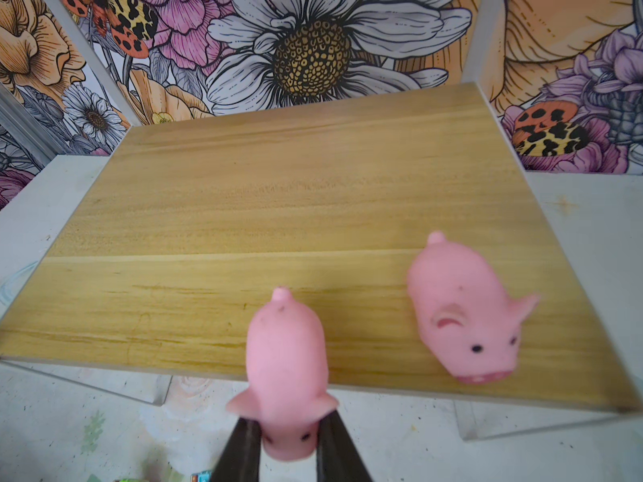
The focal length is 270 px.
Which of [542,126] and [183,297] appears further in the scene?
[542,126]

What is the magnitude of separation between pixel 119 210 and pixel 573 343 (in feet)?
0.818

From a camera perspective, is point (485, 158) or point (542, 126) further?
point (542, 126)

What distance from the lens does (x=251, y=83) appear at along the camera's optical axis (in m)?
0.387

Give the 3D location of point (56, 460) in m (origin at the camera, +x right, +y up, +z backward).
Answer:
(-0.261, -0.202, -0.225)

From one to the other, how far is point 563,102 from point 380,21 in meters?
0.222

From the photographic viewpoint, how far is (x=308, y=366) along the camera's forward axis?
3.24 inches

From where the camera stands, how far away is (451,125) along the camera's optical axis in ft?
0.625

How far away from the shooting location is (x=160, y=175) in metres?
0.193

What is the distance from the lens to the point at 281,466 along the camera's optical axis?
219mm

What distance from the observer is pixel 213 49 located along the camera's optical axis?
1.183 feet

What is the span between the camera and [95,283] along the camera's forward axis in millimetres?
142

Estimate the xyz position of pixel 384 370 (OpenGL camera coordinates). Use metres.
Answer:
(0.024, -0.047, -0.107)

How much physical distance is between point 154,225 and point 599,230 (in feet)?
1.426

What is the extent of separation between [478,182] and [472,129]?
4.5cm

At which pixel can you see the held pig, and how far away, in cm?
(286, 354), 8.2 cm

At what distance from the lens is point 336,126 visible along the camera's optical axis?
0.203m

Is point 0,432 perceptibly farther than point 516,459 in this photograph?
Yes

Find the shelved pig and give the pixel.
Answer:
(461, 312)
